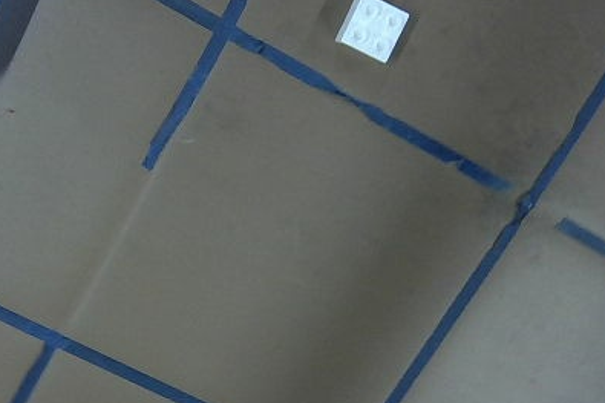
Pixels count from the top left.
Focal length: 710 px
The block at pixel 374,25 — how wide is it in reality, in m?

0.03

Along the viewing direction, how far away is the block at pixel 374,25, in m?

0.43

